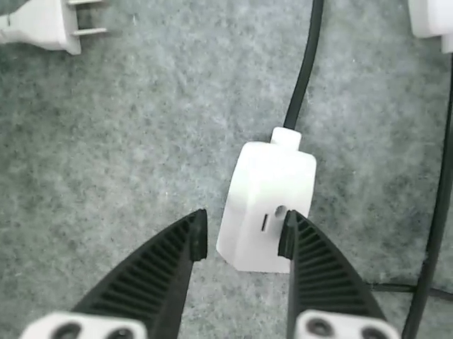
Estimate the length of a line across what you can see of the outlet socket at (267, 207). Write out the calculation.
Physical size ~ 6.0 cm
Edge pixels: (251, 271), (287, 129)
Size in pixels = sqrt((287 - 251)**2 + (271 - 129)**2) = 146 px
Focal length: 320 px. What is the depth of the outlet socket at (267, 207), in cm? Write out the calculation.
Distance = focal length * physical size / size in pixels = 320 * 6.0 / 146 = 13.2 cm
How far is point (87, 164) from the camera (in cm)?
14.4
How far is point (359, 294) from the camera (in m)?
0.086
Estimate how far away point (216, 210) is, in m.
0.144
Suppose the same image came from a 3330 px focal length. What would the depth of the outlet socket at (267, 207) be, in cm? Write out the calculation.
Distance = focal length * physical size / size in pixels = 3330 * 6.0 / 146 = 136.8 cm
